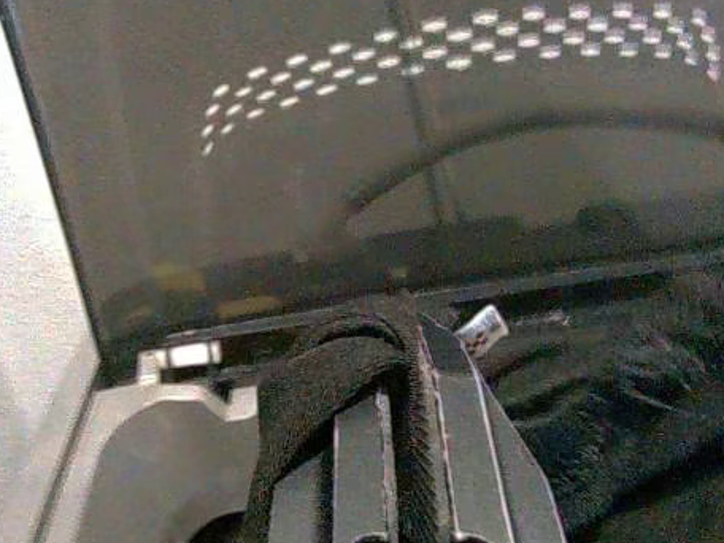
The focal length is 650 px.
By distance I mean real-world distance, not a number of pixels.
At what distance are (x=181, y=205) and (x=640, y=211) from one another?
24.1 centimetres

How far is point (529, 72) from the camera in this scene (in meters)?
0.317

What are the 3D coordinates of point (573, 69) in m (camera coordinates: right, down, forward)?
(0.102, -0.098, 0.319)

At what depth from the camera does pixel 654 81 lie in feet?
1.062

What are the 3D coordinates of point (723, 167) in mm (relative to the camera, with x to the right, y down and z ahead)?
(185, -54, 343)

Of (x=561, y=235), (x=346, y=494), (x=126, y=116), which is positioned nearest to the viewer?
(x=346, y=494)

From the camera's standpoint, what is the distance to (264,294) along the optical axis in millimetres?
346

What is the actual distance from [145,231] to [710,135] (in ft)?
0.950

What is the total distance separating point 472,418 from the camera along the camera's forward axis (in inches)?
3.08

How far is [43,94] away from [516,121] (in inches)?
8.94

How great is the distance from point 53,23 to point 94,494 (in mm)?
207

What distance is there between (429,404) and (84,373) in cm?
29.0

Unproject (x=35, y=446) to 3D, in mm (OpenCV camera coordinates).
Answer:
(-151, 82, 288)

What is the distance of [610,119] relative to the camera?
33.1 centimetres

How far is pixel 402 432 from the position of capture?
0.261 feet

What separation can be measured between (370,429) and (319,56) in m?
0.256

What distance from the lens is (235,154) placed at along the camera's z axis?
12.34 inches

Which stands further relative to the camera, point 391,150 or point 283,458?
point 391,150

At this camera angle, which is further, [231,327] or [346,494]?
[231,327]

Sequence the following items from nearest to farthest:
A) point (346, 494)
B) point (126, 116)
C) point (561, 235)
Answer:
point (346, 494) → point (126, 116) → point (561, 235)

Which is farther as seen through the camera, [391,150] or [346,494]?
[391,150]

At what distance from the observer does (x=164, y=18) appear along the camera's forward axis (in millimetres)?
284

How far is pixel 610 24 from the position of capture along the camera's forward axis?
1.020ft
